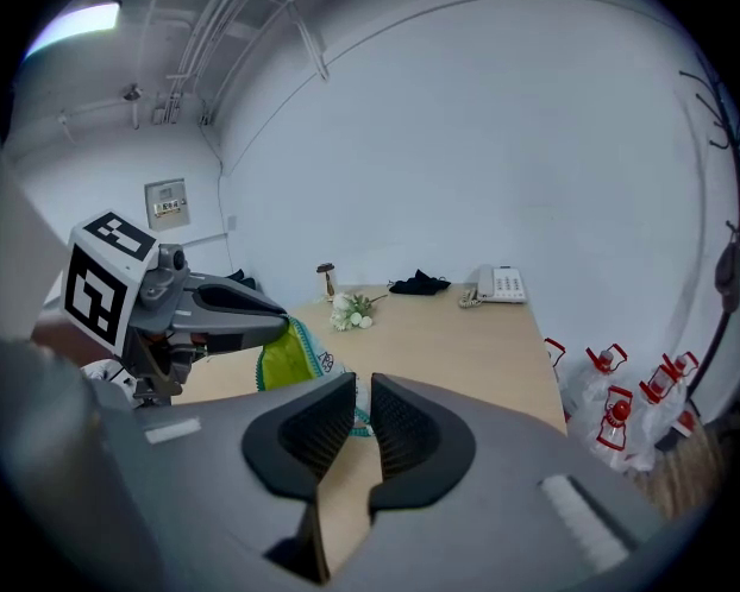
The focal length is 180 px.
far object the phone vs the spot at column 357, row 212 - the spot at column 357, row 212
nearer item, the pouch located at column 287, row 356 vs the spot at column 325, row 231 - the pouch located at column 287, row 356
the spot at column 453, row 142 camera distance - 53.8 centimetres
